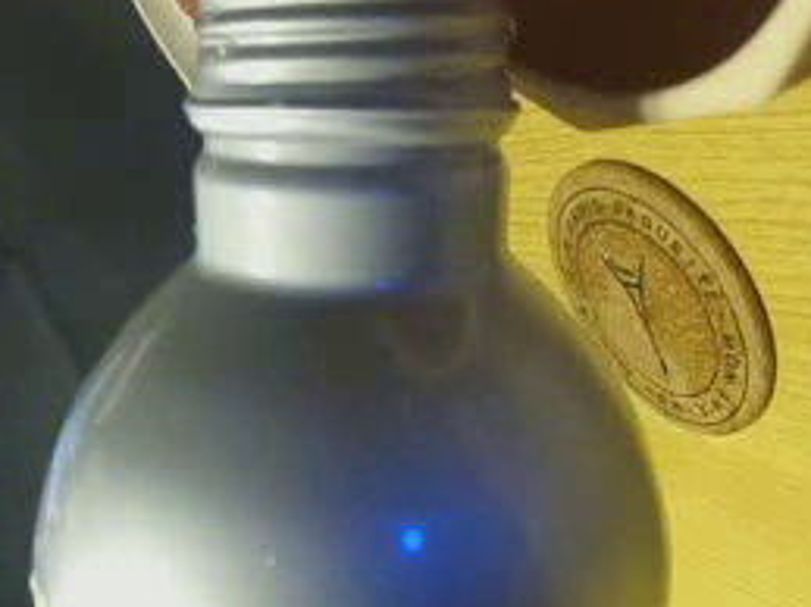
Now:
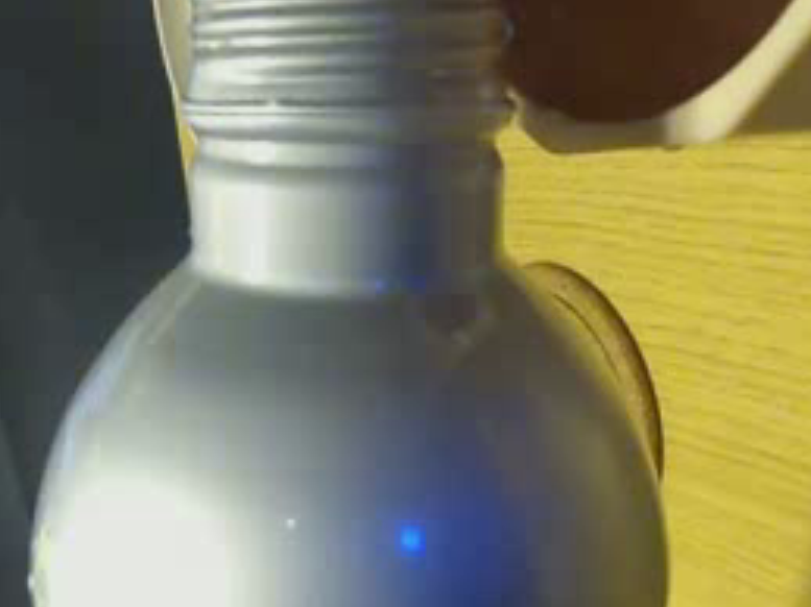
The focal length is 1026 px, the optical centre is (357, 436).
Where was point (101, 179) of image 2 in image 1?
[142, 165]
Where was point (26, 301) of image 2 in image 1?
[106, 311]
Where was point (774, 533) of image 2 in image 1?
out of view
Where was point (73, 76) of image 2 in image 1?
[75, 85]
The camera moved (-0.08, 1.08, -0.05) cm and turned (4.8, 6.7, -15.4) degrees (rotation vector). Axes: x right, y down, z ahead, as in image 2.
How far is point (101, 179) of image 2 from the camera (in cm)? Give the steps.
In image 1: (142, 165)
Lens distortion: too large to triangulate
Depth by eye: about 72.5 cm
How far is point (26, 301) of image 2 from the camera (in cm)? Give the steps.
In image 1: (106, 311)
Lens distortion: too large to triangulate
Depth by eye: about 72.5 cm
